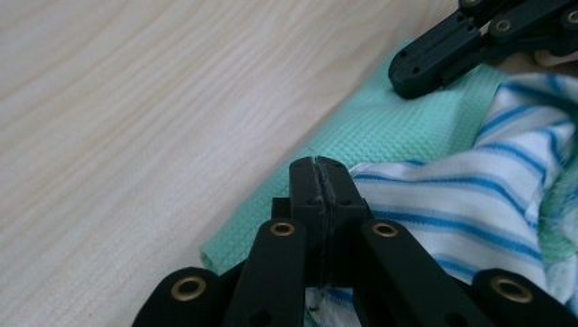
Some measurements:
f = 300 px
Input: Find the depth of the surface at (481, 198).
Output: 8.8 cm
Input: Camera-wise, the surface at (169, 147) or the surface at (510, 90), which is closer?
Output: the surface at (510, 90)
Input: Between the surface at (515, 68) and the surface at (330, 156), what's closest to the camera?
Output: the surface at (330, 156)
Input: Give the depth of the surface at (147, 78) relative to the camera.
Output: 15.3 cm
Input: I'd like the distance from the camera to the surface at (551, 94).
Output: 10.1 cm
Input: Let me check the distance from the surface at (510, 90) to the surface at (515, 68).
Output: 9.2 cm
